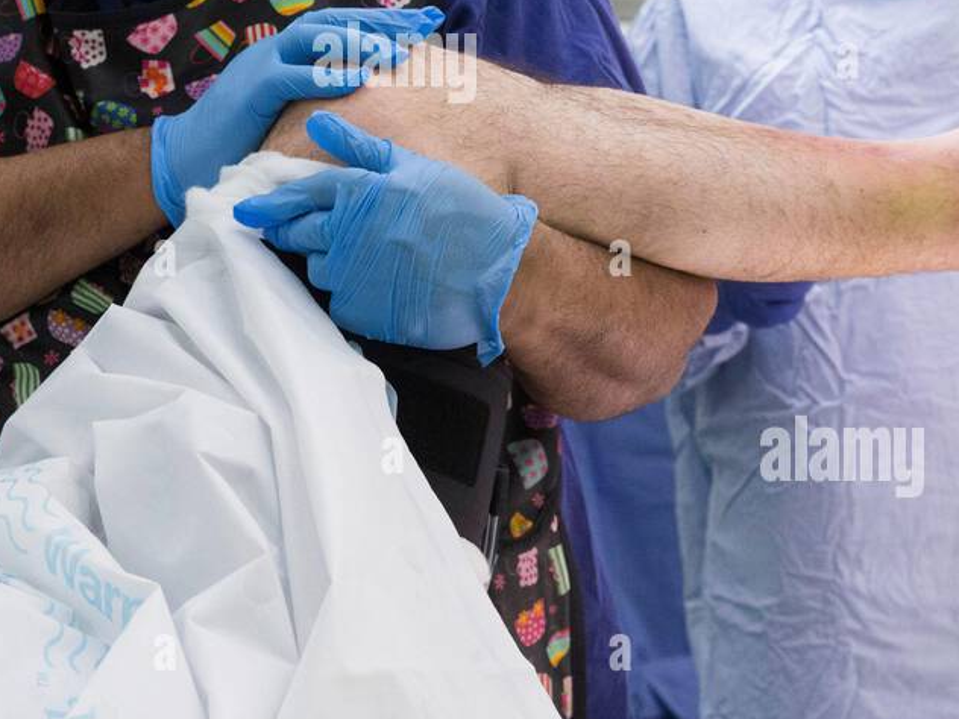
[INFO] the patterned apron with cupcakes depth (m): 1.83
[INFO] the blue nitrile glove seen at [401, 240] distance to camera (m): 1.53
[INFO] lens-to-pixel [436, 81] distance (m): 1.70
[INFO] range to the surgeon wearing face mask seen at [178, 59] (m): 1.82
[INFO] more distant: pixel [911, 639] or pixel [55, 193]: pixel [911, 639]
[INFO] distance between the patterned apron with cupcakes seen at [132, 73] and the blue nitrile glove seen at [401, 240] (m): 0.36
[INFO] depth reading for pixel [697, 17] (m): 2.40
